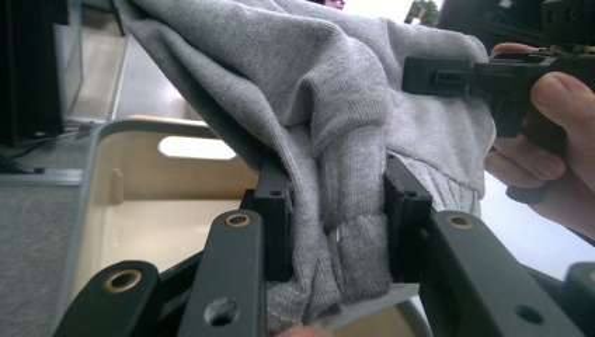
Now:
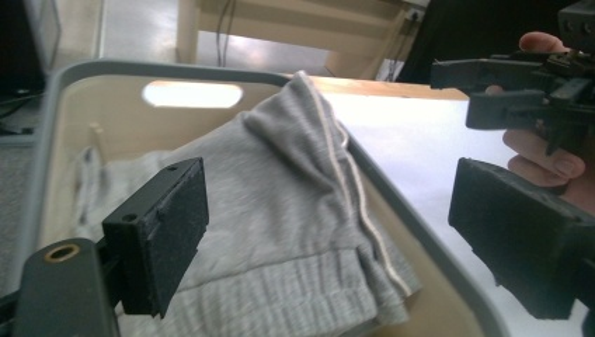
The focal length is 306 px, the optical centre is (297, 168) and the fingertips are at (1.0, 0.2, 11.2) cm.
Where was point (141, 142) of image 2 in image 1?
[152, 188]
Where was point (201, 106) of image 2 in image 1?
[205, 157]
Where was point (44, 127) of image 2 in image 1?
[85, 170]
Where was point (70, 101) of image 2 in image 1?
[103, 150]
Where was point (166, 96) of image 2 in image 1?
[176, 148]
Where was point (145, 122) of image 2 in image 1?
[158, 170]
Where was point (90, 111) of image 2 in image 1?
[115, 158]
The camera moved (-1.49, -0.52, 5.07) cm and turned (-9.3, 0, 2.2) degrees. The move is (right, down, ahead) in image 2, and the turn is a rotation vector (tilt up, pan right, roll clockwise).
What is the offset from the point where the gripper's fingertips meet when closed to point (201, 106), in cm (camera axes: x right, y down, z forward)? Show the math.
Same point in image 1: (205, 157)
Lens distortion: small
With the camera's turn undone = (205, 157) rotated by (9.3, 0, -2.2) degrees = (202, 110)
Parallax in y = 110 - 106 = 4 px, too small to triangulate
Depth ≈ 27.8 cm
Right of the camera = (x - centre x) · depth / focal length = (201 - 297) · 27.8 / 306 = -8.7 cm
Down from the camera = (y - centre y) · depth / focal length = (106 - 168) · 27.8 / 306 = -5.6 cm
From the fingertips = (right, down, depth) - fingertips = (-8.7, -5.6, 27.8) - (1.0, 0.2, 11.2) = (-9.7, -5.8, 16.6) cm
Is that point where the fingertips would close? no
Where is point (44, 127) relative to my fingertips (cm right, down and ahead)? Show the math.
Same point in image 1: (85, 170)
Lens distortion: small
With the camera's turn undone = (85, 170) rotated by (9.3, 0, -2.2) degrees = (82, 128)
Parallax in x = 82 - 44 = 38 px
Pixels from centre = 82 - 297 = -215 px
Depth = (focal length · move right - pixels from centre · move ahead) / parallax = (306 · (-1.49) - (-215) · 5.07) / 38 = (-455.94 - (-1090.05)) / 38 = 634.11 / 38 = 16.7 cm
Right of the camera ≈ -14.0 cm
Down from the camera ≈ -2.3 cm
From the fingertips = (right, down, depth) - fingertips = (-14.0, -2.3, 16.7) - (1.0, 0.2, 11.2) = (-15.0, -2.5, 5.5) cm
Is that point where the fingertips would close? no
